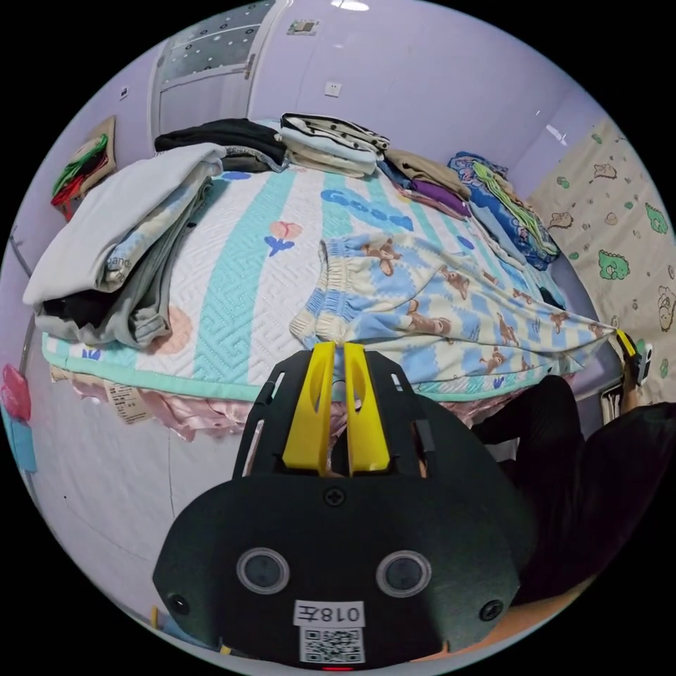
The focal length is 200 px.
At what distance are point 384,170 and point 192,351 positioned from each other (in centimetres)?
122.0

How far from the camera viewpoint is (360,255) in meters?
0.366

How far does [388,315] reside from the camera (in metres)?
0.327

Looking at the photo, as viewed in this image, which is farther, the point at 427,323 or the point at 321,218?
the point at 321,218

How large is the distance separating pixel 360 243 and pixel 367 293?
0.119 metres

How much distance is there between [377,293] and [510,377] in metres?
0.579

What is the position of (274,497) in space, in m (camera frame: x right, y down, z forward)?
(-0.019, 0.045, 0.046)

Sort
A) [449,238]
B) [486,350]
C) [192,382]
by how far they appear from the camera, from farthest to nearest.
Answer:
[449,238] → [486,350] → [192,382]

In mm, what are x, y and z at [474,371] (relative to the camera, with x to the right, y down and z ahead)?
(332, 66, 422)

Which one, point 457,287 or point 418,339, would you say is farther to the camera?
point 457,287

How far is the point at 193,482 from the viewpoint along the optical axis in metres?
0.679

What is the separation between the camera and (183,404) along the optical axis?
299mm

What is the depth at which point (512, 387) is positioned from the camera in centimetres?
53.4

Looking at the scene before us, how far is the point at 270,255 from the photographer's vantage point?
0.351 meters

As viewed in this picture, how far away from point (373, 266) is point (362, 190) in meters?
0.558

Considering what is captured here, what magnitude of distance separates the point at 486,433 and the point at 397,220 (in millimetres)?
1246

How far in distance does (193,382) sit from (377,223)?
0.650 meters

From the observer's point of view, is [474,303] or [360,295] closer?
[360,295]

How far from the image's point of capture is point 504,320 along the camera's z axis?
0.535 meters

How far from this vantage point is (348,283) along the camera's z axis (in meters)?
0.339

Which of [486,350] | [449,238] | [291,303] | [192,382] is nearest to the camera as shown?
[192,382]

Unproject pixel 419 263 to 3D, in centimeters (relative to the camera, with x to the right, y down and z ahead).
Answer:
(19.4, -19.8, 44.0)

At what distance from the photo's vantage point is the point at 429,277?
0.430 m
